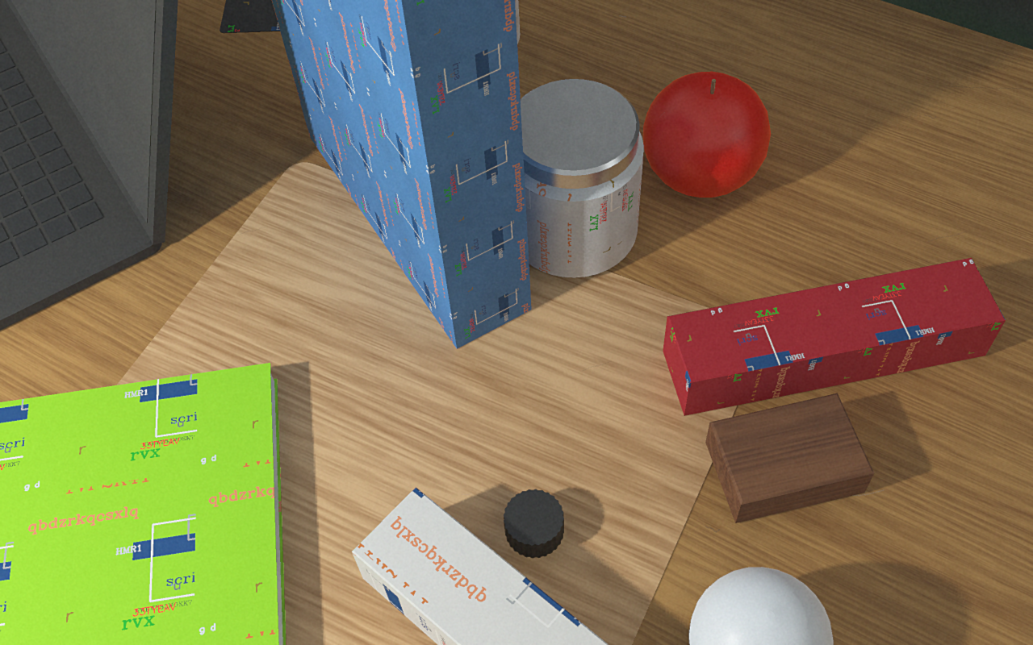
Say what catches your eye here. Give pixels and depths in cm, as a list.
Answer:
- cap (533, 523): 58.6 cm
- jar (580, 176): 61.6 cm

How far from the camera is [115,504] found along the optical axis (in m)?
0.601

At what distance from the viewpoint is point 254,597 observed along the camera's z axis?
0.568 meters

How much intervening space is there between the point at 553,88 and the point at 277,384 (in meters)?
0.237

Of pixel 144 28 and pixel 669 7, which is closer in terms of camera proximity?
pixel 144 28

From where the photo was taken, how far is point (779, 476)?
586 millimetres

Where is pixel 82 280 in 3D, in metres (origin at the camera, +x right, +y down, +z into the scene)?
(-0.270, -0.026, 0.699)

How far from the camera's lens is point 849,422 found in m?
0.602

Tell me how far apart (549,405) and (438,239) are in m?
0.126

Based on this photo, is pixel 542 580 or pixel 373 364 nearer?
pixel 542 580

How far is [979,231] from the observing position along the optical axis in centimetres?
70.3

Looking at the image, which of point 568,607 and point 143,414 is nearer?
point 568,607

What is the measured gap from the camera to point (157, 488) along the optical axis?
605 mm

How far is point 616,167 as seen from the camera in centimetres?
62.1

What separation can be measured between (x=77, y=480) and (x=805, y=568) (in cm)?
39.3

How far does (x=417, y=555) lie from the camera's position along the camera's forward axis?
1.827 feet

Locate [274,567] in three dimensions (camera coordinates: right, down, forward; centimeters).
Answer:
(-12.4, 12.6, 57.7)

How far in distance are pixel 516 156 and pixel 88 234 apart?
1.030 ft
